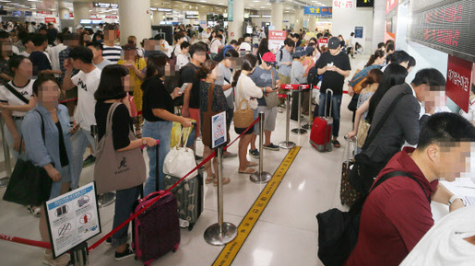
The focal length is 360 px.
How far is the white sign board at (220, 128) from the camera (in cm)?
342.8
